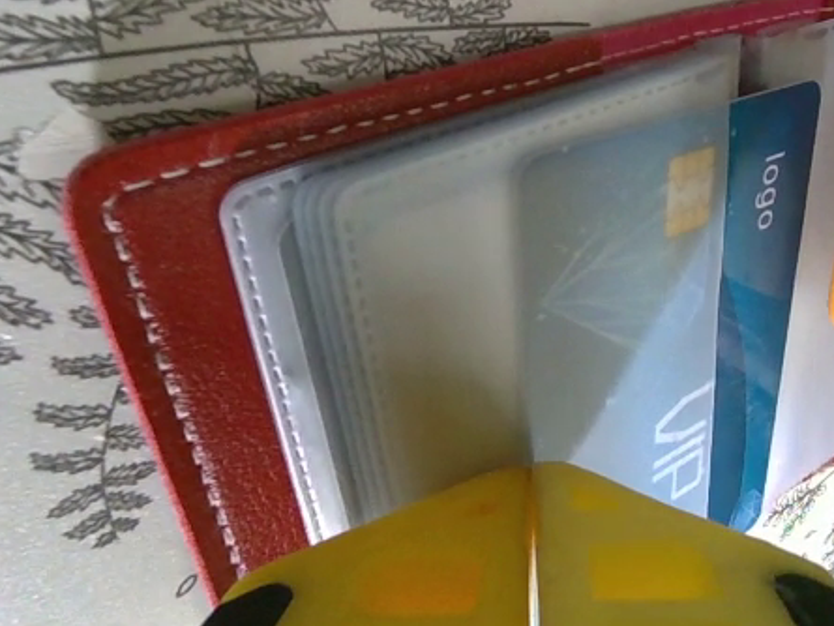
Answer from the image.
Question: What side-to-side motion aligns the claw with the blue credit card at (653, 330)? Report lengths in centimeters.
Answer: right 1.6

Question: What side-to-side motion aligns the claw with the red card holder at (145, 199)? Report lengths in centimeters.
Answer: left 3.4

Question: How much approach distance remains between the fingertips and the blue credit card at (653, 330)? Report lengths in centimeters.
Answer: 1.3

